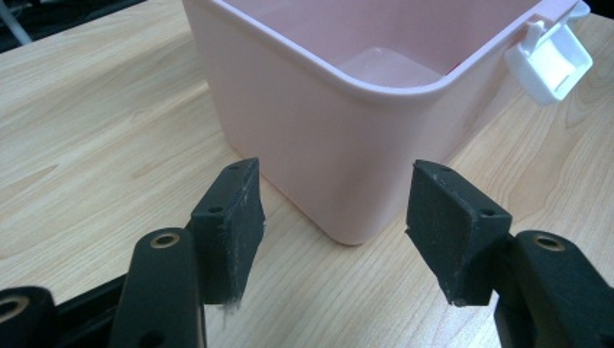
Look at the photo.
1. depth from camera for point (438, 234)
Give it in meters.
Looks like 0.088 m.
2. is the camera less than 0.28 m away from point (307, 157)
Yes
